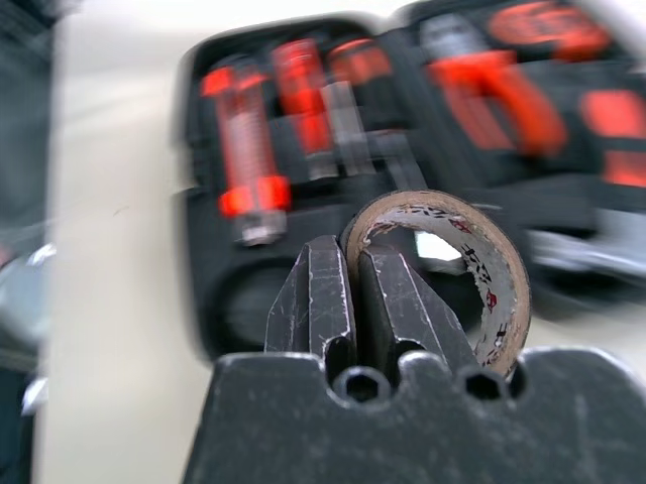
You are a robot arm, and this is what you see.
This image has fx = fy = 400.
Operator: Looking at this photo, is the point at [366, 228] farther from the camera than the point at [276, 223]? Format: JSON
Robot: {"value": false}
Operator: The point at [283, 59] is how far from the camera? Answer in cm. Format: JSON
Robot: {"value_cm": 27.4}
Operator: Tell which is farther away: the point at [302, 120] or the point at [595, 285]. Format: JSON
Robot: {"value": "point at [302, 120]"}
Operator: What's the z-distance of the point at [518, 227] from the camera? Answer in cm. Format: JSON
Robot: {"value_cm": 19.0}
Operator: In three-dimensional space, how far apart are the point at [595, 285] and the point at [366, 228]? Answer in cm. Format: JSON
Robot: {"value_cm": 14.2}
Operator: depth of the point at [445, 147]
Answer in cm. Format: JSON
Robot: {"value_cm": 21.8}
Operator: Next, the distance between the point at [302, 120] and the point at [283, 59]. Answer in cm. Format: JSON
Robot: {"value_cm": 6.2}
